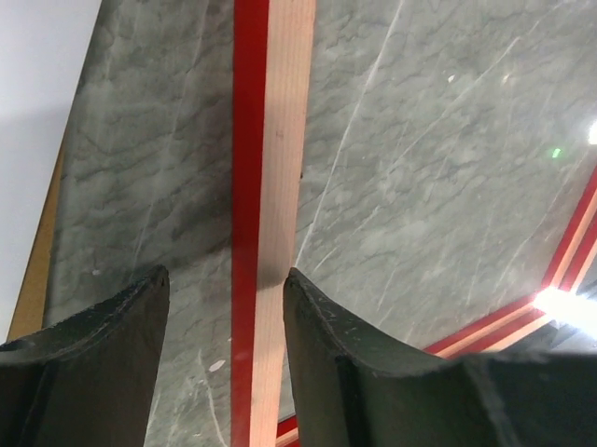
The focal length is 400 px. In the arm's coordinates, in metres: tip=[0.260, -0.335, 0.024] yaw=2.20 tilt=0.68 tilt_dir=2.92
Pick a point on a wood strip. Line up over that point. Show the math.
Wood strip: pixel (29, 309)
Going straight down, the gripper lands at: (208, 257)
Error right in the image ≈ -0.065 m
Error up in the image ≈ -0.001 m
Image right, in the arm's axes = (cos(yaw), sin(yaw)) = (cos(2.20), sin(2.20)) = (-0.589, 0.808)
Image up, in the arm's axes = (-sin(yaw), cos(yaw)) = (-0.808, -0.589)
Move = error right × image right + error up × image up = -0.065 × (-0.589, 0.808) + (-0.001) × (-0.808, -0.589) = (0.039, -0.052) m
Goal = tip + move = (0.260, -0.335) + (0.039, -0.052) = (0.299, -0.387) m
Distance to move = √(0.039² + (-0.052)²) = 0.065 m
Lined up before moving (within 0.02 m)? 0.065 ≥ 0.02, so no
